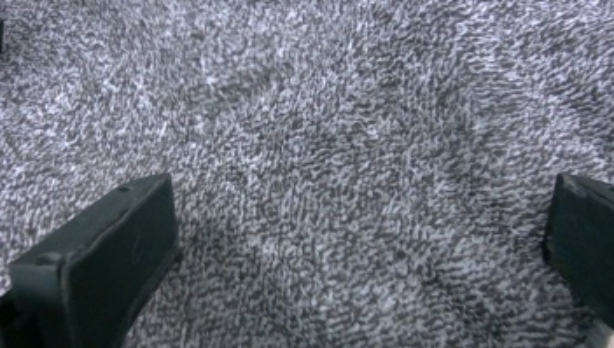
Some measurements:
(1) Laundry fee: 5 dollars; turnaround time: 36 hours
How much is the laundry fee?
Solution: 5 dollars
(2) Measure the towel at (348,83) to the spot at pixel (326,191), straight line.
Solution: 31 mm.
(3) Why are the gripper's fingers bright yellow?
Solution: They aren't yellow; they're dark, nearly black.
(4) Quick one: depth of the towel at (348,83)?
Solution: 102 mm.
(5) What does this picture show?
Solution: A close-up of a speckled grey, fuzzy-looking fabric, with dark gripper fingers at the left and right edges.
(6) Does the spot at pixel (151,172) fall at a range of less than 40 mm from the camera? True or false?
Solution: False.
